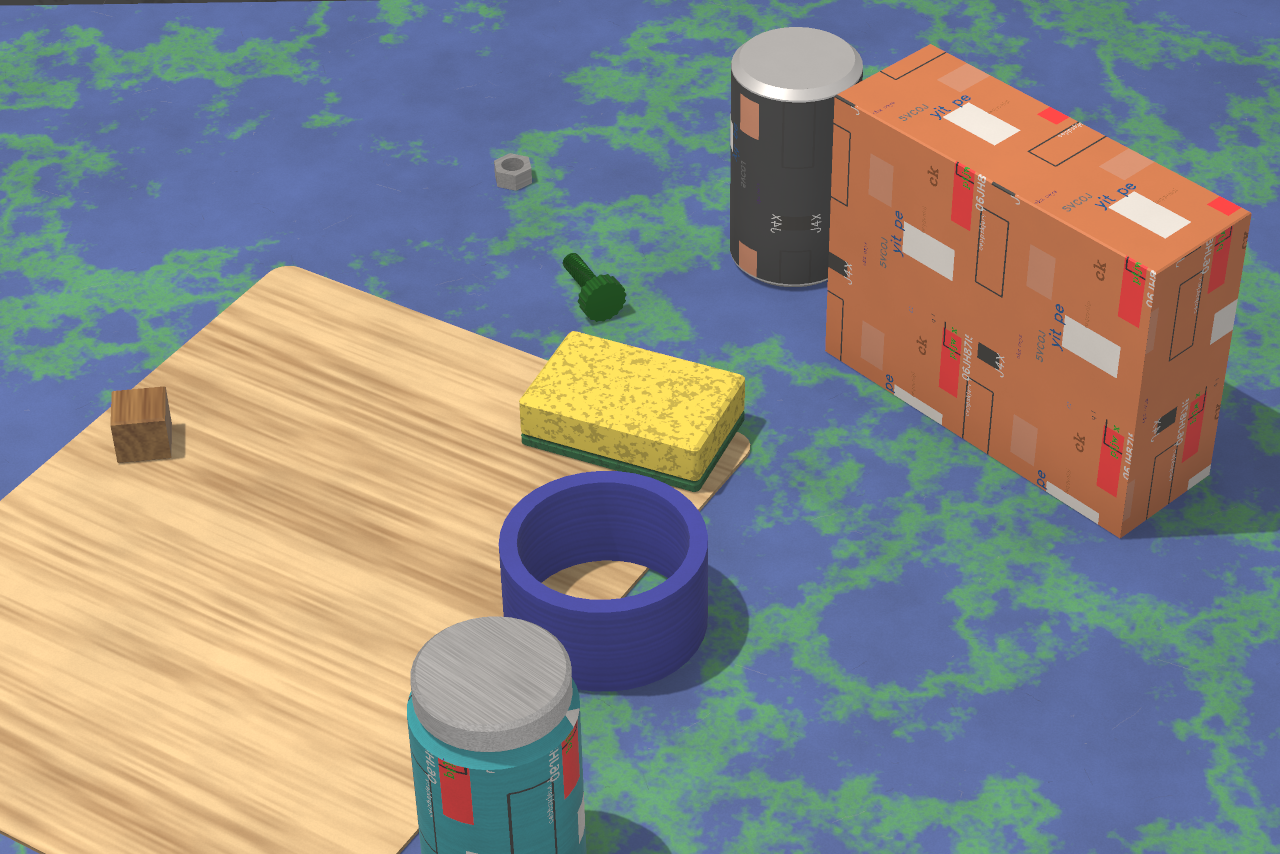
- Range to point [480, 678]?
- Around 101 cm.
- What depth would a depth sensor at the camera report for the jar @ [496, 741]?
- The jar @ [496, 741] sits about 100 cm away.
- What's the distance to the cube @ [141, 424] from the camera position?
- Looks like 127 cm.
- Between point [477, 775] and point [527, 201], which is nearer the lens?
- Point [477, 775] is closest.
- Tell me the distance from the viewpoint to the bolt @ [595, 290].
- Maybe 135 cm.
